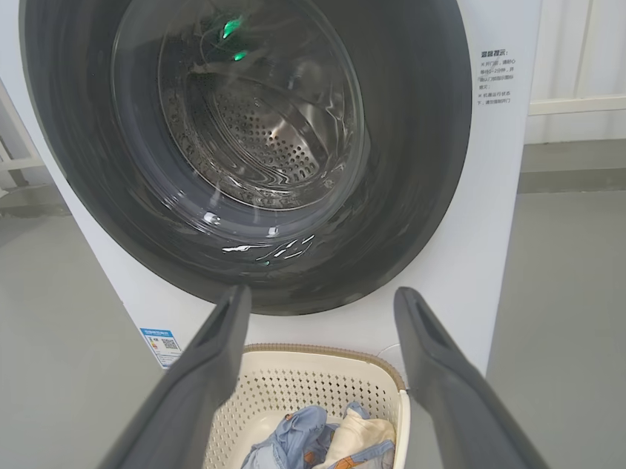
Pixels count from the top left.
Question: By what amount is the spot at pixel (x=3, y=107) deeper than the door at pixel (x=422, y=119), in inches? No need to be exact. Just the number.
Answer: 41

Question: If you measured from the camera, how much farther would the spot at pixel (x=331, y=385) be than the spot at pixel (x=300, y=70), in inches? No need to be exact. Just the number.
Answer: 6

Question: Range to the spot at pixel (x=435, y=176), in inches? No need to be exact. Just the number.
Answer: 13

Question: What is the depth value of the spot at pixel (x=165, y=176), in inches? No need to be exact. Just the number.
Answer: 18

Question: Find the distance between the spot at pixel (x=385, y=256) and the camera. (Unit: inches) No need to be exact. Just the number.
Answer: 16

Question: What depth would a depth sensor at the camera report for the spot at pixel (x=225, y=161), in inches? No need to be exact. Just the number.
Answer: 19

